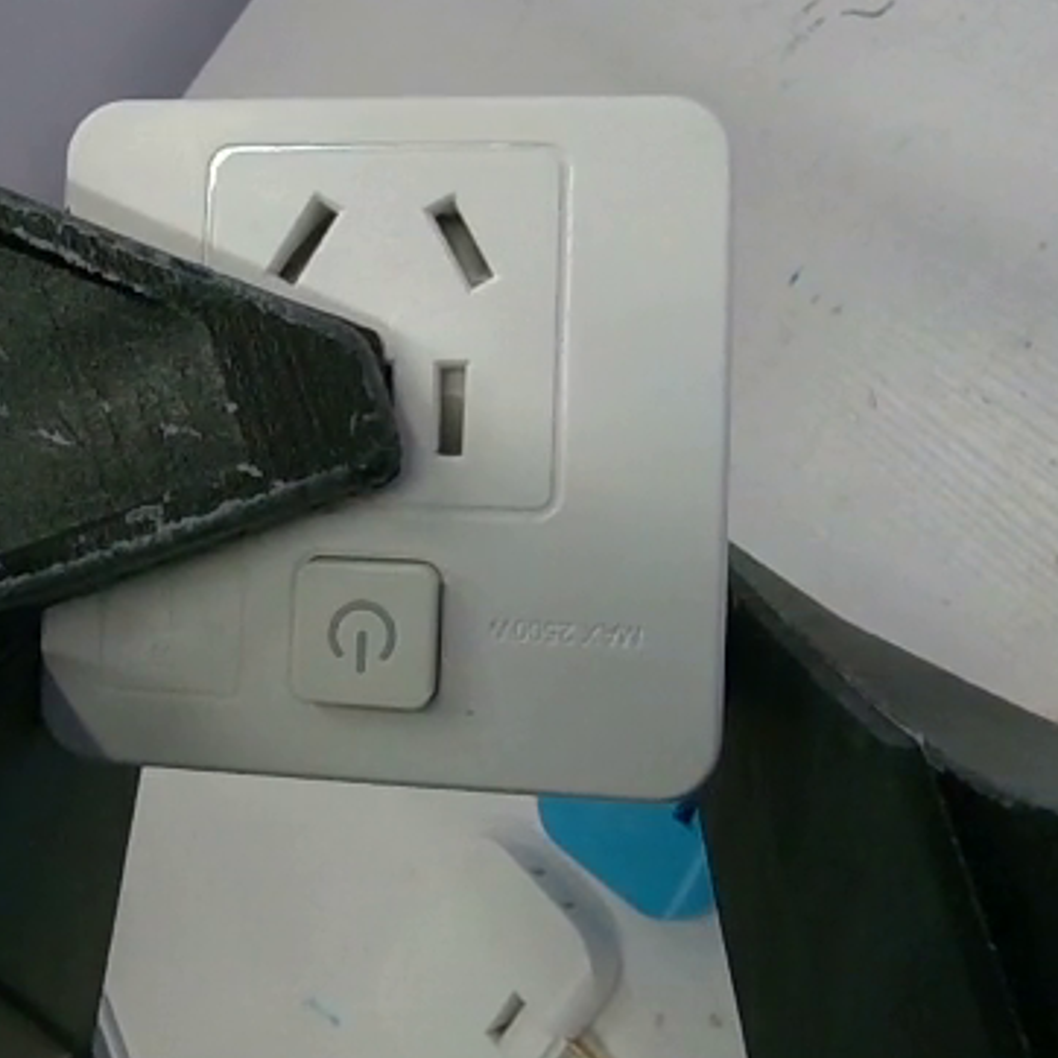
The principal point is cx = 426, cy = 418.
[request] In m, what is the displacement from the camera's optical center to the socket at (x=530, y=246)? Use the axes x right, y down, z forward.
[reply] (0.008, -0.014, 0.094)
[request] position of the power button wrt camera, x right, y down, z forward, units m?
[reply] (-0.005, 0.018, 0.092)
